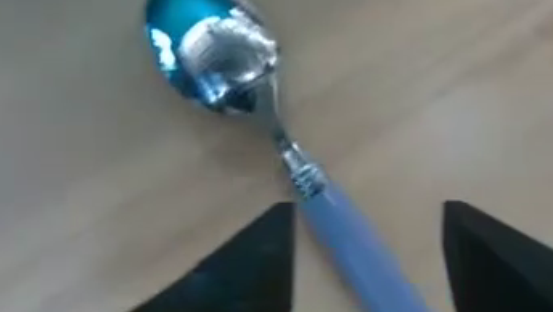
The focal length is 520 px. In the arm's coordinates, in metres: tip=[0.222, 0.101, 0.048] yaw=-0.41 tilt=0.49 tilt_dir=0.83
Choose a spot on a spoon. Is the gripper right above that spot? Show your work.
Spoon: pixel (217, 52)
Going straight down, the gripper lands at: (329, 217)
Offset right in the picture ≈ -0.035 m
Offset up in the picture ≈ 0.049 m
Picture right, in the arm's axes = (cos(yaw), sin(yaw)) = (cos(-0.41), sin(-0.41)) = (0.917, -0.399)
Picture up, in the arm's axes = (-sin(yaw), cos(yaw)) = (0.399, 0.917)
Move = offset right * picture right + offset up * picture up = -0.035 * (0.917, -0.399) + 0.049 * (0.399, 0.917) = (-0.013, 0.059) m
New position = tip + move = (0.222, 0.101) + (-0.013, 0.059) = (0.209, 0.160) m
Length of the move = sqrt((-0.013)^2 + 0.059^2) = 0.060 m
Lined up (within 0.02 m)? 0.060 >= 0.02, so no
